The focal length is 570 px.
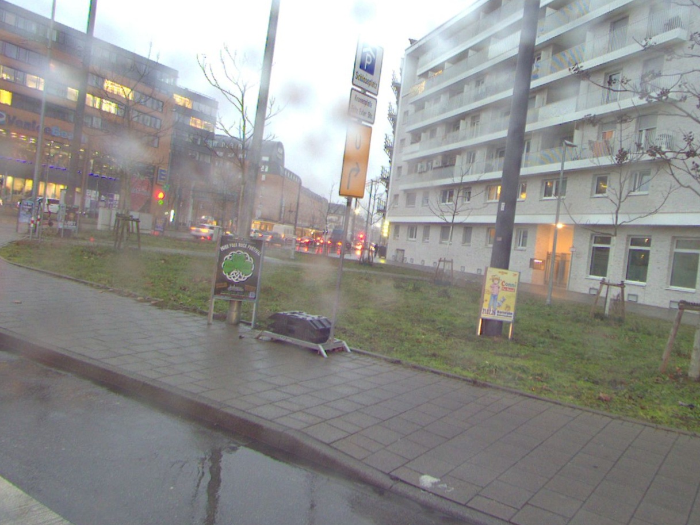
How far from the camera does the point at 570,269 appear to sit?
31.9 m

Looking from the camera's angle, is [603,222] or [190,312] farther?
[603,222]

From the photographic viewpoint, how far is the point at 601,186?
104 feet

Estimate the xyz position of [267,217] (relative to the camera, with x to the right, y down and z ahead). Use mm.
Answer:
(-988, -527, 7036)

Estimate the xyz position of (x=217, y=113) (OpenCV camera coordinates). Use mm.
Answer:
(-2773, -3042, 12356)

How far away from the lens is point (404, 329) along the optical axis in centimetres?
973

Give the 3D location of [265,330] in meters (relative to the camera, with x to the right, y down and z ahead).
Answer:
(-1.20, 0.94, 8.32)

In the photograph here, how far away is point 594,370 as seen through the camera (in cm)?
795

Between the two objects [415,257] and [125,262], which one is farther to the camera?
[415,257]

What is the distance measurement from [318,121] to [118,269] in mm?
8934

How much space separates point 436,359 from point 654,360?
435cm

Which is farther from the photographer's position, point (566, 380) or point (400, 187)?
point (400, 187)

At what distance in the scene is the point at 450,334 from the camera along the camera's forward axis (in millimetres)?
9975

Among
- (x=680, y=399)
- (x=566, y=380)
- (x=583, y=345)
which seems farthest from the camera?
(x=583, y=345)

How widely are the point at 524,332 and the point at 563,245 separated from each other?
90.4ft

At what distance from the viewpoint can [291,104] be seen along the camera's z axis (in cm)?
692

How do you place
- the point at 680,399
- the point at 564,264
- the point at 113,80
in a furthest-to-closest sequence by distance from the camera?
the point at 564,264 > the point at 113,80 > the point at 680,399

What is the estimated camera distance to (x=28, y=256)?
14.7 meters

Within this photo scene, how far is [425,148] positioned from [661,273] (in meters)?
27.9

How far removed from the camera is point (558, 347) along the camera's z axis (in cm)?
962

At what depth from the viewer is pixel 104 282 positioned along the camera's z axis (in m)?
11.2

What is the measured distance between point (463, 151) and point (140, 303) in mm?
38969

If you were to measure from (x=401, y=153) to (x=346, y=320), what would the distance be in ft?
161
